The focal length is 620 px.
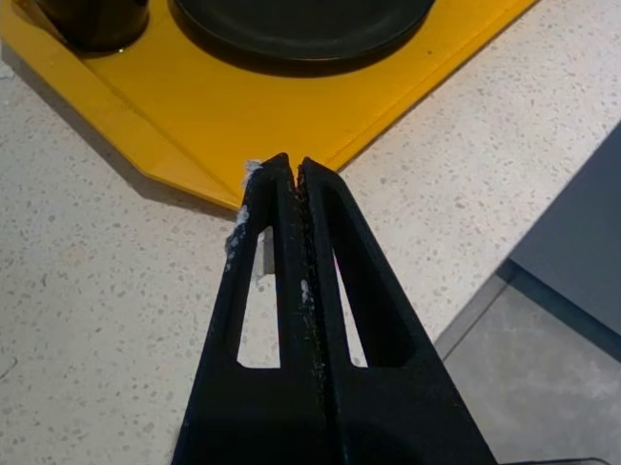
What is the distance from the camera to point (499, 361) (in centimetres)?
121.6

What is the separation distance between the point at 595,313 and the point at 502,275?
0.19 m

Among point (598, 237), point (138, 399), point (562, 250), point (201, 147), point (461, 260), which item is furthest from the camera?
point (562, 250)

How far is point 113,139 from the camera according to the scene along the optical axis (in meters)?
0.36

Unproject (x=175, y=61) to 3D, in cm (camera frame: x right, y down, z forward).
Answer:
(-9.6, -12.1, 42.6)

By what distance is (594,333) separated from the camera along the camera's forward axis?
4.022 ft

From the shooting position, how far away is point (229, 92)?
41.4 centimetres

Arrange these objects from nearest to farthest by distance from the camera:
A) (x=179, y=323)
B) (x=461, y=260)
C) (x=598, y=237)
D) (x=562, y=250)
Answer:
(x=179, y=323)
(x=461, y=260)
(x=598, y=237)
(x=562, y=250)

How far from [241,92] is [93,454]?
24.2 centimetres

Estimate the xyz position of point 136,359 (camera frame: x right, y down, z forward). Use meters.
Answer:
(-0.092, 0.067, 0.324)

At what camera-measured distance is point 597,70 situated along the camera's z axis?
0.45m

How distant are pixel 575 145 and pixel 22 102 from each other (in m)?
0.36

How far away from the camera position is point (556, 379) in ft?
3.94

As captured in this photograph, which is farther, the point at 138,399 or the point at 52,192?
the point at 52,192

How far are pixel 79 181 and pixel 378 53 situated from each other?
22.2 centimetres

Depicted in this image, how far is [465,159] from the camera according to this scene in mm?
400

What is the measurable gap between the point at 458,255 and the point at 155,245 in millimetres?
174

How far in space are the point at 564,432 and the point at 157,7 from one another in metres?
1.03

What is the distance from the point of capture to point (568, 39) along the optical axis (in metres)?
0.46

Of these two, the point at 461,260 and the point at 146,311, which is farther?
the point at 461,260

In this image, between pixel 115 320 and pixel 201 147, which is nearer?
pixel 115 320

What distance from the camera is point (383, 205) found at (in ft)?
1.25

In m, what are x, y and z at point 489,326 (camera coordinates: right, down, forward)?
(0.339, 0.179, 1.255)
